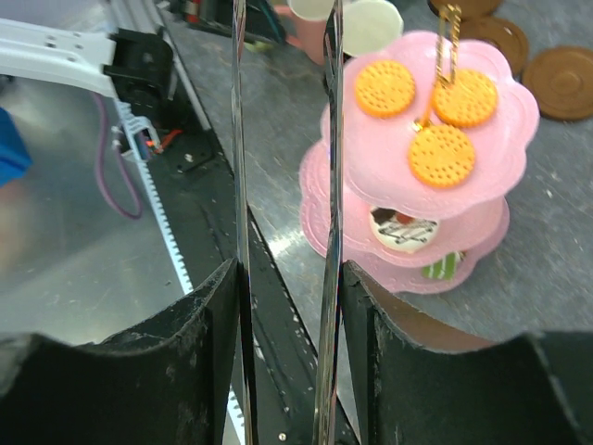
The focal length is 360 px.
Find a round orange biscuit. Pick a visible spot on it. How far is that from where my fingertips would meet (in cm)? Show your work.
Where the fingertips would meet: pixel (289, 266), depth ≈ 14.9 cm
Round orange biscuit: pixel (385, 87), depth ≈ 28.6 cm
Forward = object depth - fingertip depth = 28.6 - 14.9 = 13.7 cm
Right of the fingertips ≈ 7.4 cm
Down from the fingertips ≈ -12.5 cm
Straight-line distance = √(forward² + right² + down²) = √(13.7² + 7.4² + (-12.5)²) = 20.0 cm
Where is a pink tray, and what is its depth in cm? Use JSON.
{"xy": [377, 173], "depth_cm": 28.1}
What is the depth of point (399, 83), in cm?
28.5
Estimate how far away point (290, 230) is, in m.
0.498
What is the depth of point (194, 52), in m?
0.605
